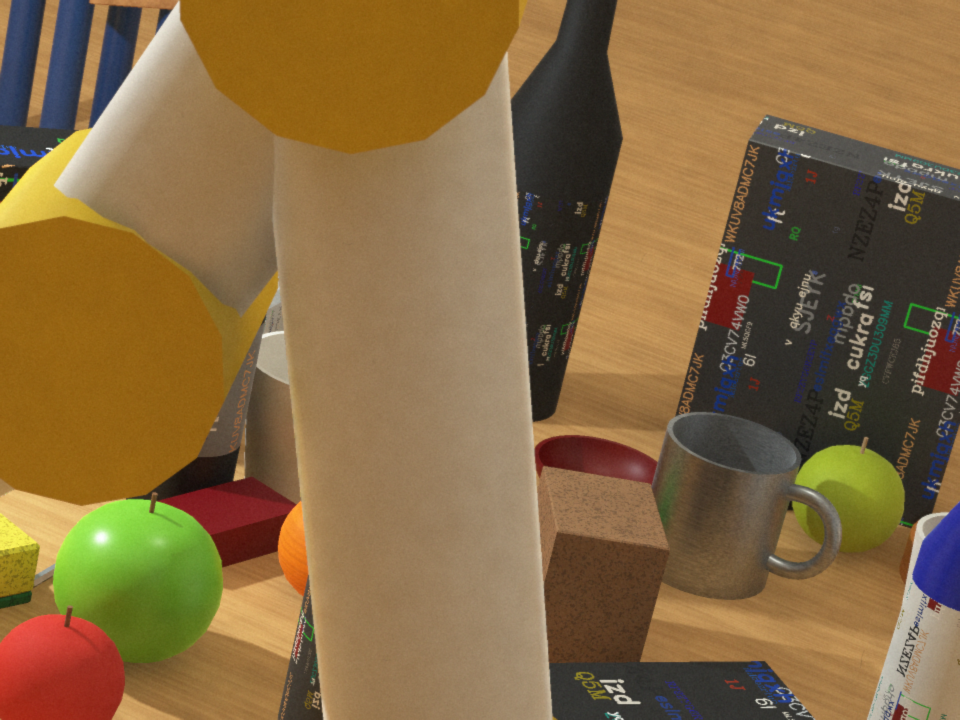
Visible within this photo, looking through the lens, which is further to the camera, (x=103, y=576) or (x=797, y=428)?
(x=797, y=428)

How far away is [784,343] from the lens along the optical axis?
1678mm

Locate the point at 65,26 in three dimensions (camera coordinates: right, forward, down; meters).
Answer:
(-0.285, 1.877, -0.230)

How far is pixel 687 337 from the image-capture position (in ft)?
6.292

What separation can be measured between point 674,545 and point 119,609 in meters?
0.371

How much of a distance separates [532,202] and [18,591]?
0.448 meters

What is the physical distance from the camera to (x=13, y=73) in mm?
1975

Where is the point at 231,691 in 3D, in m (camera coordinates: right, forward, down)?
(-0.122, 1.338, 0.163)

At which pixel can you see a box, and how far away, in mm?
(598, 565), 1406 mm

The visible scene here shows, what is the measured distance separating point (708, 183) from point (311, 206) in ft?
4.710

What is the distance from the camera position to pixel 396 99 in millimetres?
805

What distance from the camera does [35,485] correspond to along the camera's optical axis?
3.001ft

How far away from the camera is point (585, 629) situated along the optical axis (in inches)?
55.93

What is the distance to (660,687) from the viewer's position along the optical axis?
138.2 centimetres

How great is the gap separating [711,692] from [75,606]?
326mm

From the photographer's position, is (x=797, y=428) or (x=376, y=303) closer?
(x=376, y=303)

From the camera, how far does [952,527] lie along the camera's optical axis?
53.37 inches

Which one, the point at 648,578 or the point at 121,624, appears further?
the point at 648,578
